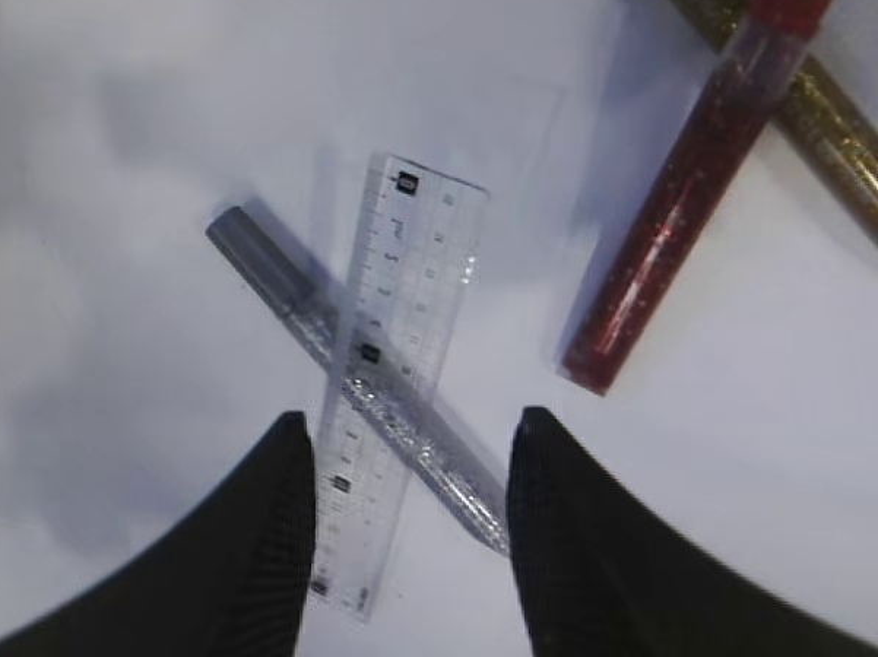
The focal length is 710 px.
The side of the gripper that the silver stick at column 308, row 307 is on is the left.
The lateral shift required before the jaws line up with the gold stick at column 820, row 110 is 0.088 m to the right.
The left/right displacement of the red stick at column 703, row 190 relative to the tool tip is 0.066 m to the right.
From the end effector fingertips to the ruler it is 0.090 m.
The gold stick at column 820, row 110 appears at a camera distance of 0.152 m.
Counting only the direction the gripper points, the silver stick at column 308, row 307 is ahead of the jaw tips by 0.083 m.
